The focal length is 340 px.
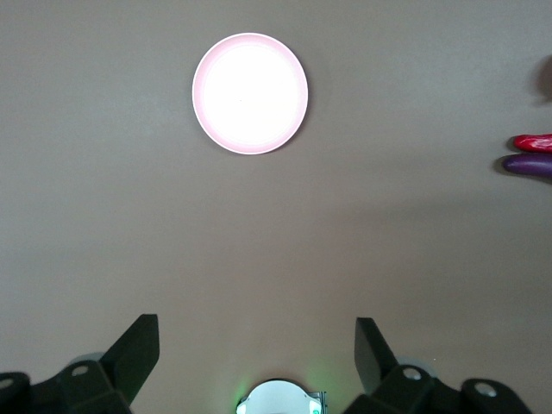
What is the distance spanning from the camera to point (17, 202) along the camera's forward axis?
0.655 meters

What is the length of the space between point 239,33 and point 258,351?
24.68 inches

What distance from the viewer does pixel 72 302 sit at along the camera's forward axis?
2.314ft

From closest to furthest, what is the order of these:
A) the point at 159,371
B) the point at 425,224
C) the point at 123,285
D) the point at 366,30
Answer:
the point at 366,30, the point at 425,224, the point at 123,285, the point at 159,371

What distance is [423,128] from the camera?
60.0 centimetres

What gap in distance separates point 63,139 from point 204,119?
0.279 meters

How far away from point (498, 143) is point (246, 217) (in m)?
0.485

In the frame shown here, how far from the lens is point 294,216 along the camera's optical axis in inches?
25.42

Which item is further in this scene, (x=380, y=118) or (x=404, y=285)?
(x=404, y=285)

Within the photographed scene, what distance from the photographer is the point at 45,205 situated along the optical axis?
0.655 m

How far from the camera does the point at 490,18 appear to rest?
55.3 cm

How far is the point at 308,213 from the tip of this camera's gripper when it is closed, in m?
0.487

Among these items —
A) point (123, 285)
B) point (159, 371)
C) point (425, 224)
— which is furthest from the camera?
point (159, 371)

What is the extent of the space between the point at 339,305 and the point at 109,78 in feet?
2.020

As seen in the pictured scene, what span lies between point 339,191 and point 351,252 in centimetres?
12.4

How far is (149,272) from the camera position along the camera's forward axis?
2.240ft

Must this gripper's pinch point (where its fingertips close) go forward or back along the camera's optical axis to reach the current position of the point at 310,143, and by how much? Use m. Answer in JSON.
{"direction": "forward", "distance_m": 0.446}

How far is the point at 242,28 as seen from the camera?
0.566m

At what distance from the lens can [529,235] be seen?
0.642 meters

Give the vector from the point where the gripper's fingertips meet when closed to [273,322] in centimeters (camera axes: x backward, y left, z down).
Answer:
(-53.8, 0.0, 17.2)

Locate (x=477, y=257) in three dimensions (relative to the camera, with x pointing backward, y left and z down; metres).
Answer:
(-0.654, -0.392, 0.092)

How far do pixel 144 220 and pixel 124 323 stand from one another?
0.784 feet

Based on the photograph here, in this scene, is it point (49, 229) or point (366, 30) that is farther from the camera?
point (49, 229)

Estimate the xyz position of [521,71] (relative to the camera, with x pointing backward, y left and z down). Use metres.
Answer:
(-0.572, -0.419, -0.241)

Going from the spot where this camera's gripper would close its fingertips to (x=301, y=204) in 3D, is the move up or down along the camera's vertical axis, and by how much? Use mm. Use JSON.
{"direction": "up", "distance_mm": 73}

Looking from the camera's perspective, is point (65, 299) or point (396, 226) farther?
point (65, 299)

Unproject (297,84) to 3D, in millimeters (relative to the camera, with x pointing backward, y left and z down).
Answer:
(-575, -32, -217)
